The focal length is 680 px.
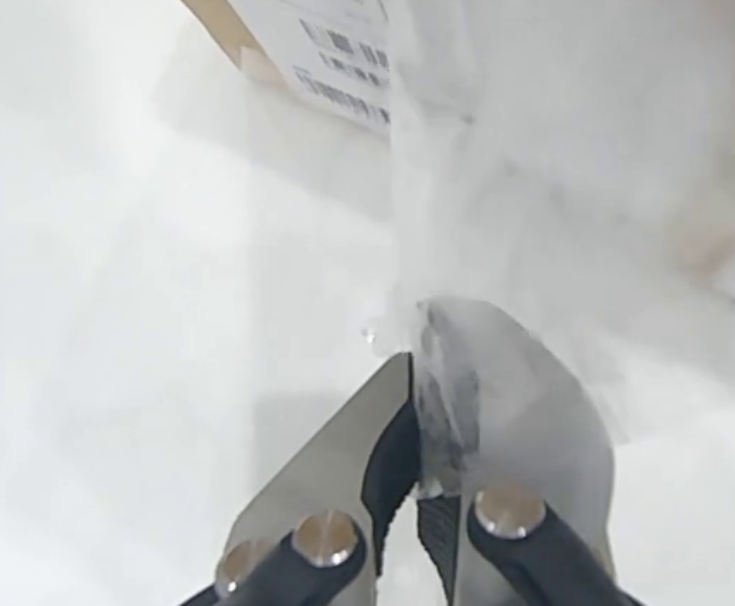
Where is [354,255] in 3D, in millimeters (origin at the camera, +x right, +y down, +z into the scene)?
(-5, -12, 184)

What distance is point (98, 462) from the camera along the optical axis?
0.633ft

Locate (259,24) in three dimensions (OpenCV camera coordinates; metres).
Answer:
(-0.025, -0.062, 0.158)

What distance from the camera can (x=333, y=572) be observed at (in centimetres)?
8.0

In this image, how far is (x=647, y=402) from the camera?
0.156 metres

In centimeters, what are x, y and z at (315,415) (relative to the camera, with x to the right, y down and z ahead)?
(-1.6, 3.1, 17.8)

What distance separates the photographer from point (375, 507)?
0.098 meters

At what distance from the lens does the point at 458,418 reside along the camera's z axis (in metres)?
0.103

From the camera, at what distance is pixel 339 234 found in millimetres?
187

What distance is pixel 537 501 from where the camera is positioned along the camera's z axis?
0.087 metres

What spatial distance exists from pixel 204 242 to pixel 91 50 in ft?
0.250

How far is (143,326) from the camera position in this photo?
0.197 m

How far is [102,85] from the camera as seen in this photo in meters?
0.216
